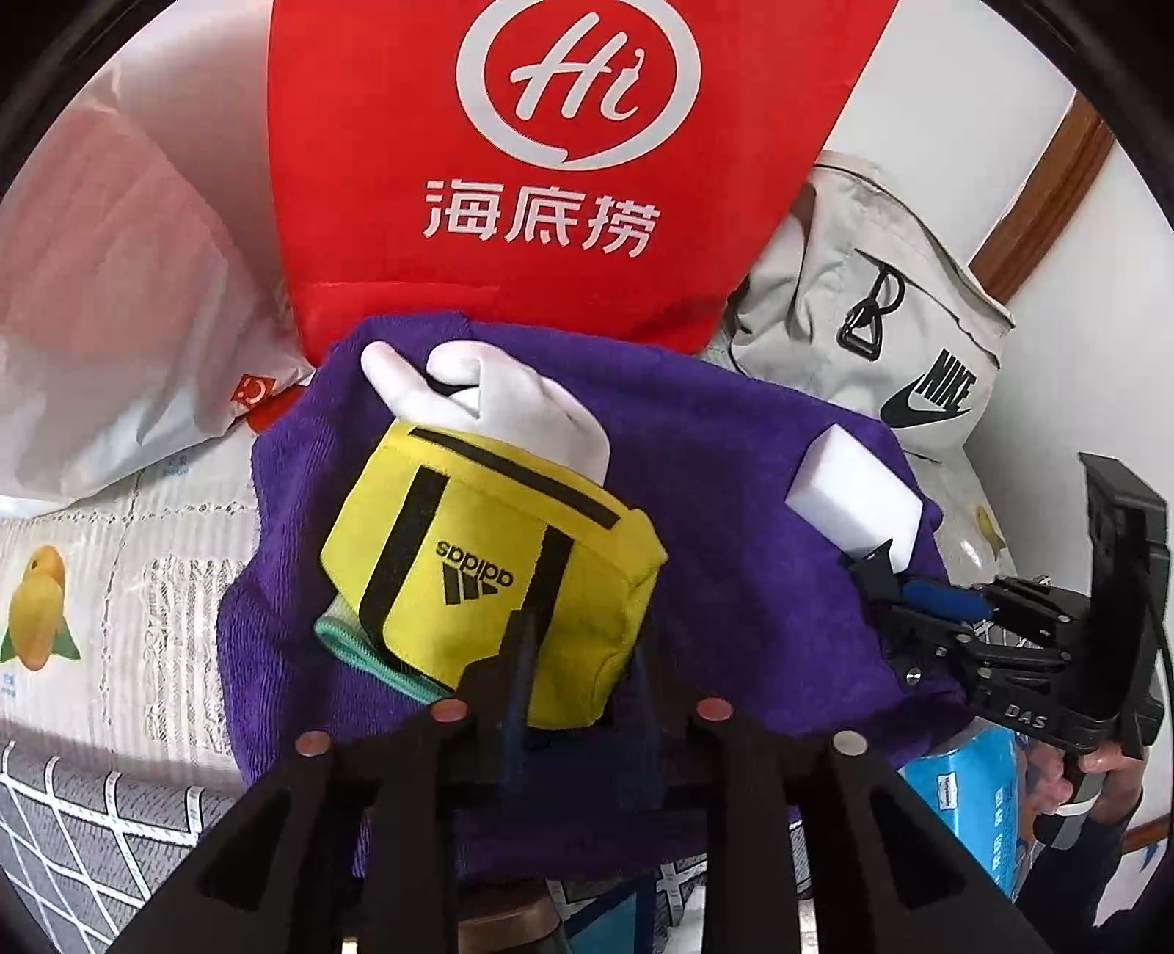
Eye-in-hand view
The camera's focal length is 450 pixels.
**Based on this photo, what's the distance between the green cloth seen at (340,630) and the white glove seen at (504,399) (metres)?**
approx 0.094 m

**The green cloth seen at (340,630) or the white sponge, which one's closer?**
That's the green cloth.

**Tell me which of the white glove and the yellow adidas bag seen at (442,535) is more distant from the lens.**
The farther one is the white glove.

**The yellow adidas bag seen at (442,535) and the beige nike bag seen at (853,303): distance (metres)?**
approx 0.265 m

